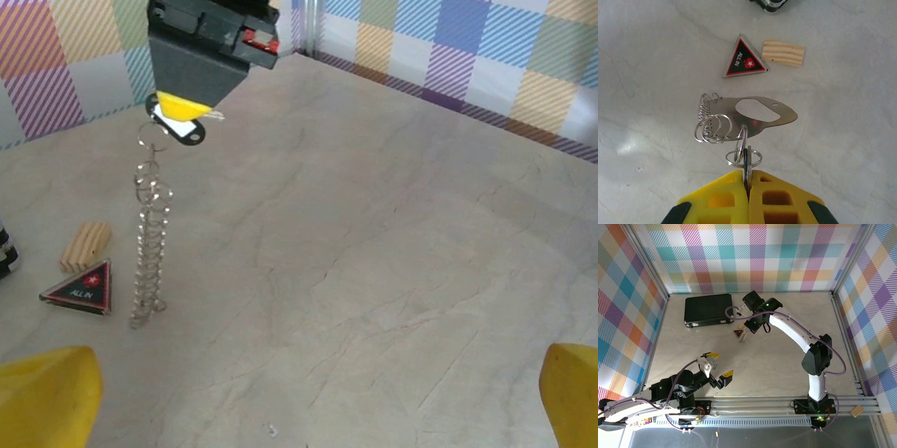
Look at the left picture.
Prompt: What distance lies between the dark-red triangular trinket at (81, 289) and the tips of the gripper? Report lengths in millimetres.
Response: Close to 379 mm.

